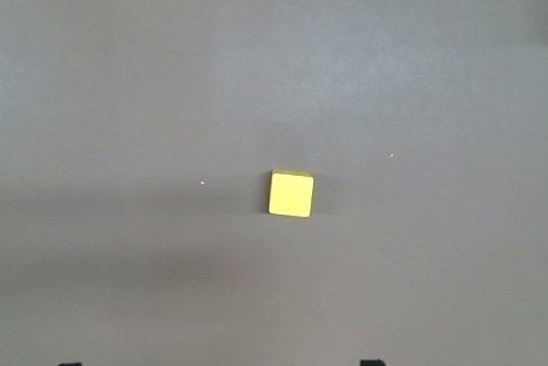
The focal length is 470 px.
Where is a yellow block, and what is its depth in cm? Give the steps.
Location: (290, 194)
Opposite edges: (289, 216), (293, 173)
Span in the image = √((293 − 289)² + (216 − 173)²) = 43 px
Actual span ≈ 5.2 cm
Distance = focal length × actual span / span in the image = 470 × 5.2 / 43 = 56.8 cm
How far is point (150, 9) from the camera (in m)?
0.58
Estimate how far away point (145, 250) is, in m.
0.63
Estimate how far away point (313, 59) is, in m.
0.58
